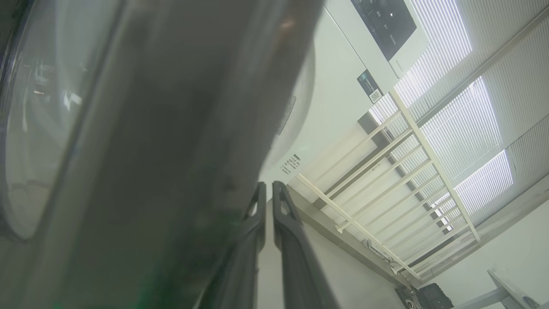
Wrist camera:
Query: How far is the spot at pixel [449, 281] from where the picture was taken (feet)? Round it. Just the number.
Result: 7
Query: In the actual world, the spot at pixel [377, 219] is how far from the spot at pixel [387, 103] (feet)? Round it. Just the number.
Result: 3
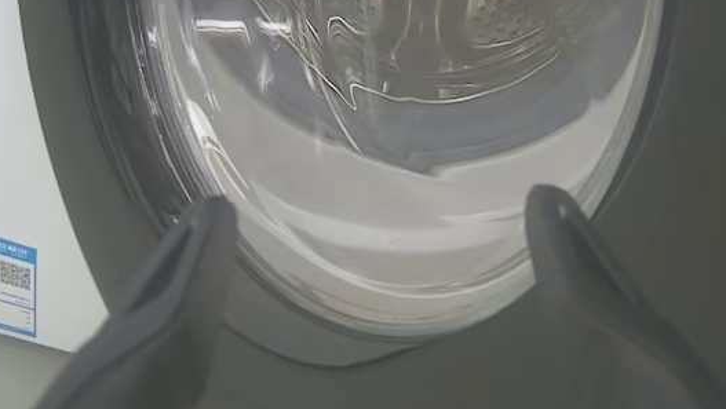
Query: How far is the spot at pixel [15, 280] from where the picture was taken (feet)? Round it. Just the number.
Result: 2
